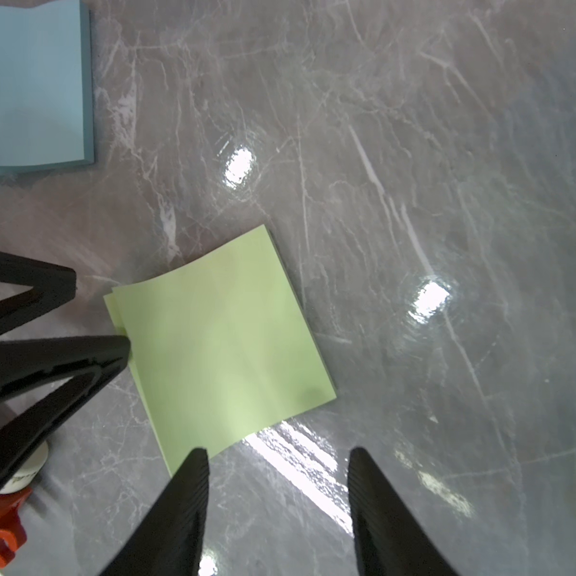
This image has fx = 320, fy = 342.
To be in line with the small green page located at <226, 365>, the fingertips should slide 2.5cm to the left.
The blue page located at <2, 61> appears at a camera distance of 16.3cm.
In the photo, the blue page located at <2, 61> is found to the left of the gripper.
The TCP, moving up or down in the tool frame to center on the blue page located at <2, 61>, needs to go 10.8cm up.
The approach-axis offset between the TCP and the small green page located at <226, 365> is 5.4cm.
